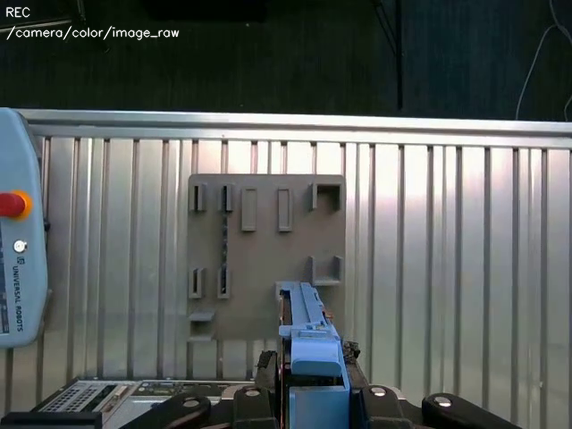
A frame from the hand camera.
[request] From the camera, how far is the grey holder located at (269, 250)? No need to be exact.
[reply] 46 cm.
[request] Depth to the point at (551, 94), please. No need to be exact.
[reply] 131 cm.
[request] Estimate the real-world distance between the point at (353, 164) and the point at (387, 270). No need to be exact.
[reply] 15 cm.
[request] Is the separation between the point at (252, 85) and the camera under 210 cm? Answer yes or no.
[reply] Yes.
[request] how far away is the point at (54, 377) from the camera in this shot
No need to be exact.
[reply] 46 cm.
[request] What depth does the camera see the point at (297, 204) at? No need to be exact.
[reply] 46 cm.
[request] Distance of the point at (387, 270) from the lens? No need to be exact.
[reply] 47 cm.
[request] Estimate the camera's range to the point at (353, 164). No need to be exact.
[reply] 48 cm.
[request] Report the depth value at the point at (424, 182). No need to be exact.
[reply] 48 cm.
